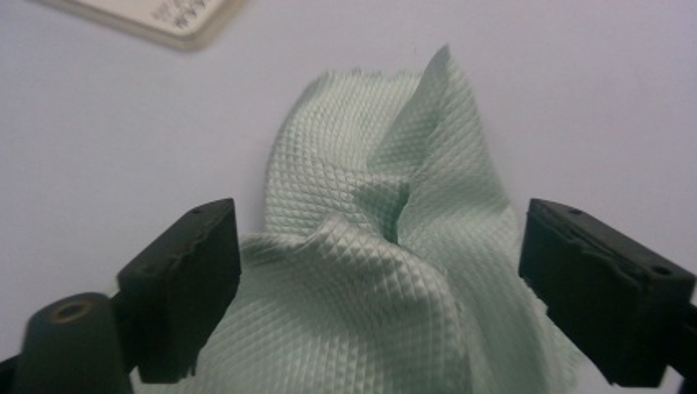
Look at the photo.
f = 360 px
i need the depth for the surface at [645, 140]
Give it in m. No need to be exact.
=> Somewhere near 0.17 m.
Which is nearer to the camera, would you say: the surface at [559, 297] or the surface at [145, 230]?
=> I'd say the surface at [559, 297].
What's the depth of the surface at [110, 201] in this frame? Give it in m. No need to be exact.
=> About 0.15 m from the camera.
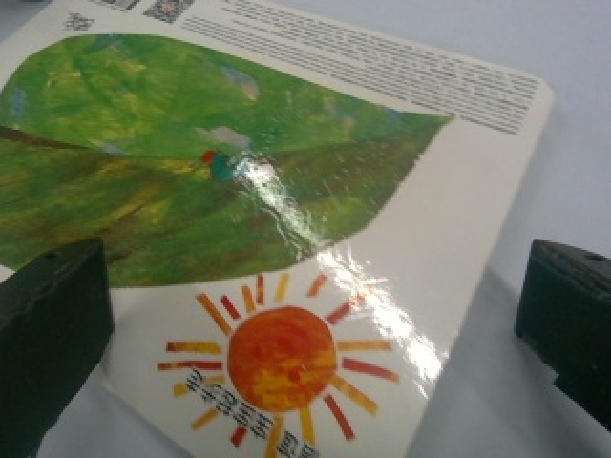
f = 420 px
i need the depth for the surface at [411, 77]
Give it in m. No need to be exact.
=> Somewhere near 0.14 m.
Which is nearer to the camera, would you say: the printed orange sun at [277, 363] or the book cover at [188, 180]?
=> I'd say the printed orange sun.
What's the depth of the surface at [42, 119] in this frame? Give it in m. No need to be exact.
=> About 0.12 m from the camera.
